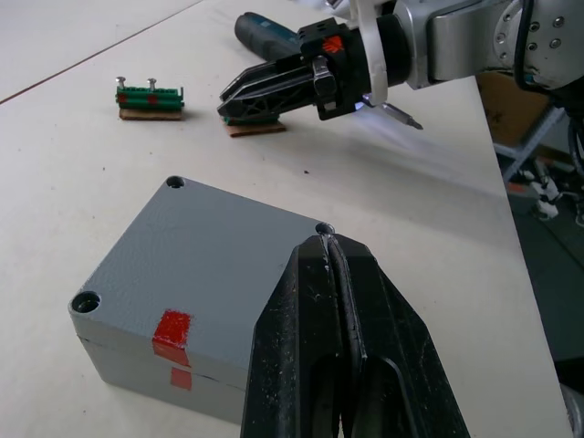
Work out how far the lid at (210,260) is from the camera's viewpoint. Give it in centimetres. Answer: Roughly 12.9 centimetres.
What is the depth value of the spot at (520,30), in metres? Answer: It's roughly 0.207 metres from the lens.
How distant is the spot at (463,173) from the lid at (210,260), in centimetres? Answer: About 26.4 centimetres, straight-line.
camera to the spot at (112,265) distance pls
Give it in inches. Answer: About 4.7 inches from the camera.
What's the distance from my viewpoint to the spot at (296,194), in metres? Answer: The spot at (296,194) sits about 0.246 metres away.
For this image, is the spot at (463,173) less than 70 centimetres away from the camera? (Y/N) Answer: Y.
